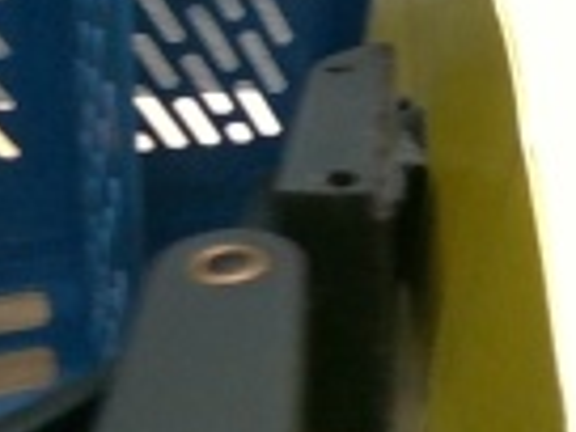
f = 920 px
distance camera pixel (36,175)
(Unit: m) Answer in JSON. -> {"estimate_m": 0.305}
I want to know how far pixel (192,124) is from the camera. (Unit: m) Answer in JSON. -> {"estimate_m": 0.306}
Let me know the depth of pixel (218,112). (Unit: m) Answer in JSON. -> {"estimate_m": 0.305}
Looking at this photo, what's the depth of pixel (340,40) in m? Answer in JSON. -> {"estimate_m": 0.290}
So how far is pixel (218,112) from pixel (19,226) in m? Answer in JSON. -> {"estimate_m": 0.074}
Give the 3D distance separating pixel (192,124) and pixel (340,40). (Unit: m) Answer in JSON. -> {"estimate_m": 0.056}
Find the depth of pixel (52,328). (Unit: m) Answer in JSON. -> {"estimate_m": 0.319}
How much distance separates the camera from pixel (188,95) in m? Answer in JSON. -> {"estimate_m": 0.298}
